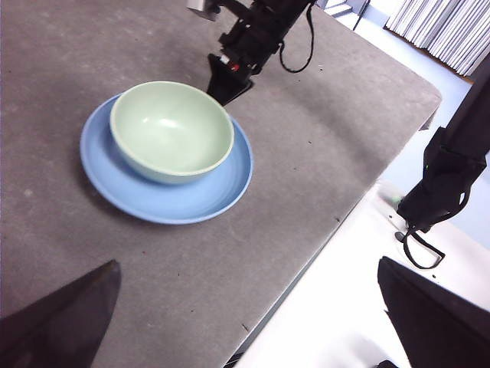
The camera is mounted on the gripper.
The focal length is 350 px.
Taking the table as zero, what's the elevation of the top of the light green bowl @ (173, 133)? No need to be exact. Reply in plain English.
It reaches 8 centimeters.
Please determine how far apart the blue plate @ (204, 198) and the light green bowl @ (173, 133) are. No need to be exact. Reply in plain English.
The distance is about 10 centimeters.
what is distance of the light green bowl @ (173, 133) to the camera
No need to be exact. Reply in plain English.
Roughly 47 centimeters from the viewpoint.
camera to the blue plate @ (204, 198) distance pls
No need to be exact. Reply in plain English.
Maybe 45 centimeters.
